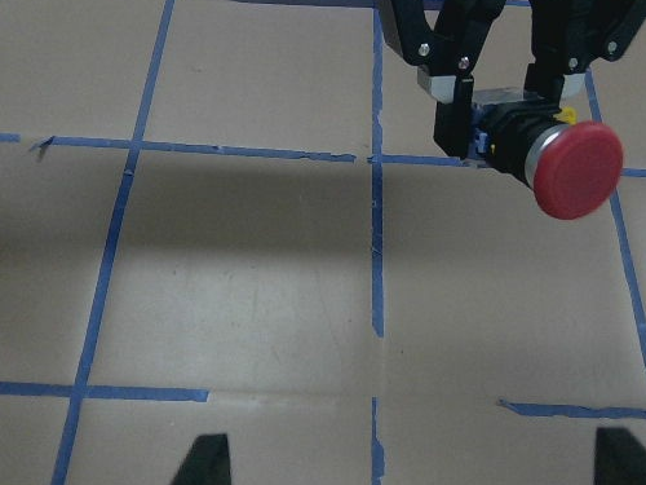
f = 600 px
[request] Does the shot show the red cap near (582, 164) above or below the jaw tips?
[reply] above
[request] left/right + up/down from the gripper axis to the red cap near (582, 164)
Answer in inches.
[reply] right by 3.4 inches / up by 3.0 inches
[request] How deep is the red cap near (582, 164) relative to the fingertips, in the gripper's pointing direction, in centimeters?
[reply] 12.5 centimeters
